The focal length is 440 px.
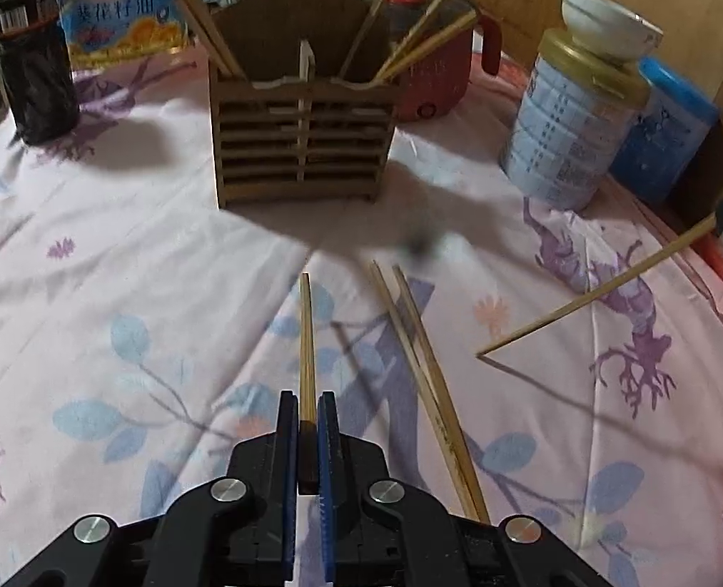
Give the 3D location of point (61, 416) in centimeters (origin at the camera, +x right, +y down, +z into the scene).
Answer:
(-18.3, 7.7, 21.7)

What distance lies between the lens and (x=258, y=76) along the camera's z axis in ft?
1.021

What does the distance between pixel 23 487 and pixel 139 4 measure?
490mm

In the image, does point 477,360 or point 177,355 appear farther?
point 477,360

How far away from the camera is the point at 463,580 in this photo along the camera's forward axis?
0.058m

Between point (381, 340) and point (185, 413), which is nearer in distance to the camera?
point (185, 413)

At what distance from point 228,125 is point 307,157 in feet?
0.238

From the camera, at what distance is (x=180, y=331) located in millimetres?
276

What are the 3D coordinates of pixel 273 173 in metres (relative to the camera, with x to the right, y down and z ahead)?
(-0.070, -0.098, 0.344)

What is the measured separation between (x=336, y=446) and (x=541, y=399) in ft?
0.811

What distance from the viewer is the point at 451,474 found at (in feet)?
0.827

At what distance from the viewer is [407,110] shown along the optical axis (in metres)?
0.464

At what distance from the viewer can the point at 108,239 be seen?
0.309m

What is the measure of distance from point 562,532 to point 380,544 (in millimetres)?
239

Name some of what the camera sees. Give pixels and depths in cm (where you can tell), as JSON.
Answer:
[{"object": "wooden holder", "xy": [297, 145], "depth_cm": 32.6}, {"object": "worktop", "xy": [91, 274], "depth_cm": 28.6}, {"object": "chopstick", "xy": [307, 337]}]

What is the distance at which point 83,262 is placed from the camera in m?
0.291

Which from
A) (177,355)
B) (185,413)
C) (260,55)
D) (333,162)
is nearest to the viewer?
(185,413)

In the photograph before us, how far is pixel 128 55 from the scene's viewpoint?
0.414 metres
